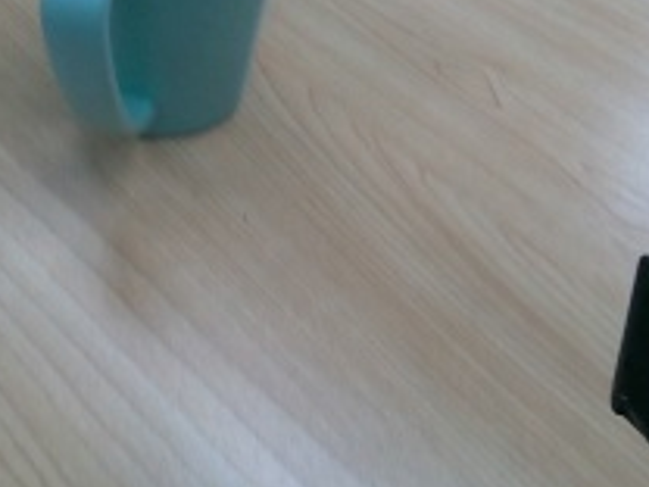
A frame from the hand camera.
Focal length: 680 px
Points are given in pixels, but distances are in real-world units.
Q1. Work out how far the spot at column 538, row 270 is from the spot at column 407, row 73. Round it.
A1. ~10 centimetres

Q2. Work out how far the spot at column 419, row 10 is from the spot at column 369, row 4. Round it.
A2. ~2 centimetres

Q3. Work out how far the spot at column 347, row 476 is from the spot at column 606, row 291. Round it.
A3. ~11 centimetres

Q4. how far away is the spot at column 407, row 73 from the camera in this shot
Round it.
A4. I'd estimate 28 centimetres.

